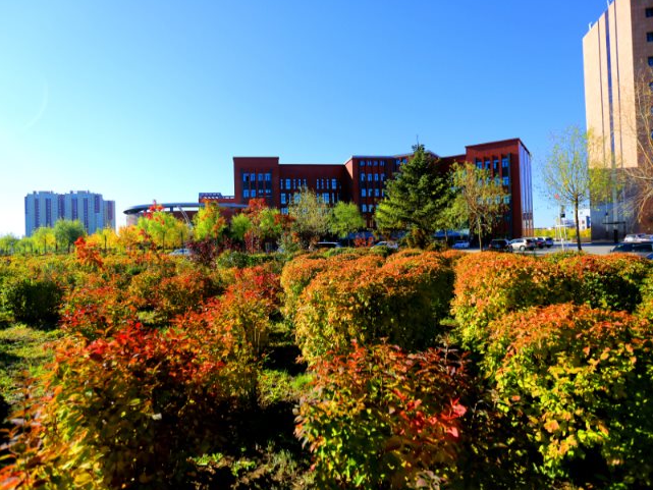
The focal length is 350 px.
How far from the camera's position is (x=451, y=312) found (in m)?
6.05

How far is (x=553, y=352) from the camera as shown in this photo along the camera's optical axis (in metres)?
3.00

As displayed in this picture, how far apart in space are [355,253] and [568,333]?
14029 millimetres

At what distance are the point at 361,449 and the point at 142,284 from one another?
943cm

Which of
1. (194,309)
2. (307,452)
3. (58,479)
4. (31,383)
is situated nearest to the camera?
(58,479)

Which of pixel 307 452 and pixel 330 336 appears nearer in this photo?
pixel 307 452

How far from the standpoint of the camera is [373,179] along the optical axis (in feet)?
228

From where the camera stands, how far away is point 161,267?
12915 mm

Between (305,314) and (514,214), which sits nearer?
(305,314)

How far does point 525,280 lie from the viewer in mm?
5124

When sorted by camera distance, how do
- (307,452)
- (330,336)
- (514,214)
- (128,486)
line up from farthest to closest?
(514,214) → (330,336) → (307,452) → (128,486)

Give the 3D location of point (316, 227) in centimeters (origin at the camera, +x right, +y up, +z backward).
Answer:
(-99, 169, -3344)

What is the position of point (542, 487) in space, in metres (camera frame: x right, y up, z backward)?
(1.31, -1.47, -2.18)

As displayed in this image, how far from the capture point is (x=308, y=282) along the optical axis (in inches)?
307

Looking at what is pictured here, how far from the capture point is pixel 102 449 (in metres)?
2.01

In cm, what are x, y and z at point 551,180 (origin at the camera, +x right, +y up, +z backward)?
(1282, 369, -2044)

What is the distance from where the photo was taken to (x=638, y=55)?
41818 mm

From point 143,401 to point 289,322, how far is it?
6087 millimetres

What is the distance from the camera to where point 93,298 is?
7.70 m

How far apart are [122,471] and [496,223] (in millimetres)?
36748

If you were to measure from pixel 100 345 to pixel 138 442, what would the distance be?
720 millimetres

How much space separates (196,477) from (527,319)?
123 inches

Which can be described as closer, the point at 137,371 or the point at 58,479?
the point at 58,479
